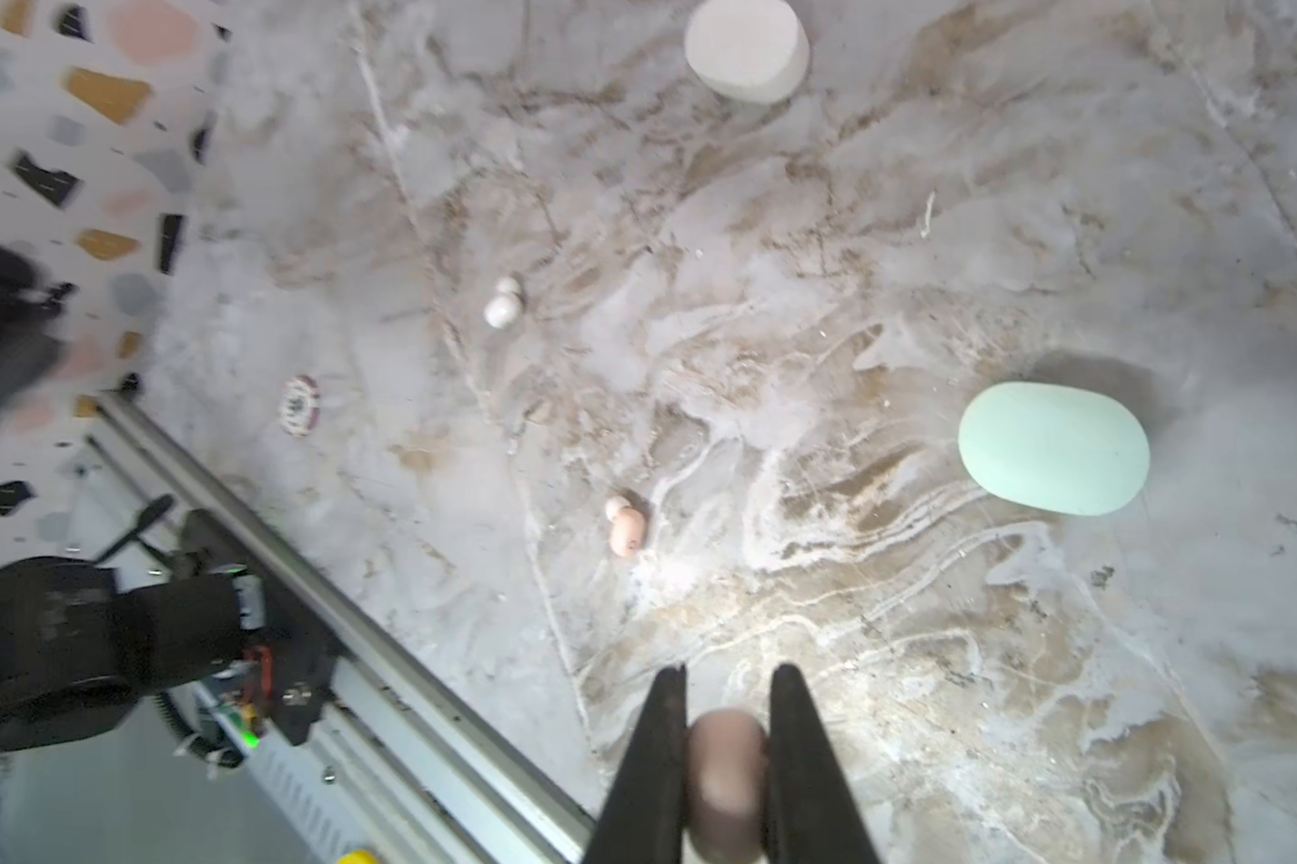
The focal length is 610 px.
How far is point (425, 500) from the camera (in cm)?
37.6
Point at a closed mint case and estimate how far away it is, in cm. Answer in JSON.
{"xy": [1050, 447], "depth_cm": 21.1}
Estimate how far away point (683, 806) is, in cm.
7.2
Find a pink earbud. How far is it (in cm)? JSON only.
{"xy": [727, 784], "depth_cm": 7.3}
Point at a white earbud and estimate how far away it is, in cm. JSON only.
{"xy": [502, 302], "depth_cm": 34.8}
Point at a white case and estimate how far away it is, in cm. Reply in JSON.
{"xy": [745, 47], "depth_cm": 28.1}
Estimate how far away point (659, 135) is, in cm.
32.7
